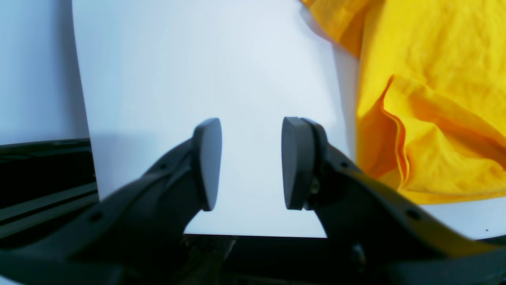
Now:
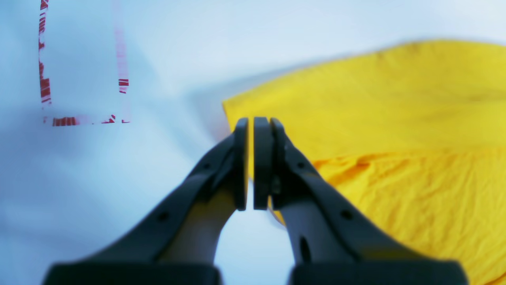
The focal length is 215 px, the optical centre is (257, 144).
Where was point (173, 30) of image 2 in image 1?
out of view
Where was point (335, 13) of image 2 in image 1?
out of view
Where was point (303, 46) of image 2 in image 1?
out of view
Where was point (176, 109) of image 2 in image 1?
out of view
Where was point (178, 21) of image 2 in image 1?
out of view
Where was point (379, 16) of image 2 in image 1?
out of view
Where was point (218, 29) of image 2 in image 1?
out of view
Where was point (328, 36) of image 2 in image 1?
out of view
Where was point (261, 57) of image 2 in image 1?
out of view
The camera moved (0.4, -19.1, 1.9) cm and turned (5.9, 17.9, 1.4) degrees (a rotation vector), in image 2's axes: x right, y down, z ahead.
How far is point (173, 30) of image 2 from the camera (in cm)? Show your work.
In image 1: out of view, so can't triangulate
Estimated depth ≈ 22.0 cm
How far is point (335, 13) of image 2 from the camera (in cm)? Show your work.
In image 1: out of view, so can't triangulate
Estimated depth ≈ 23.4 cm
